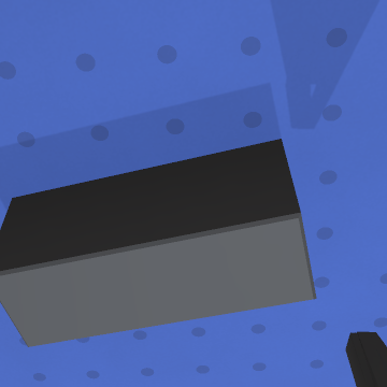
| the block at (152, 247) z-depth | 12.1cm |
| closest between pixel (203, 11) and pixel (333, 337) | pixel (203, 11) |
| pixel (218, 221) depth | 12.1cm |
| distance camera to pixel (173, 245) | 12.1cm |
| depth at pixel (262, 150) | 13.7cm |
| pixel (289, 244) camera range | 12.1cm |
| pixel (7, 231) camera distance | 13.6cm |
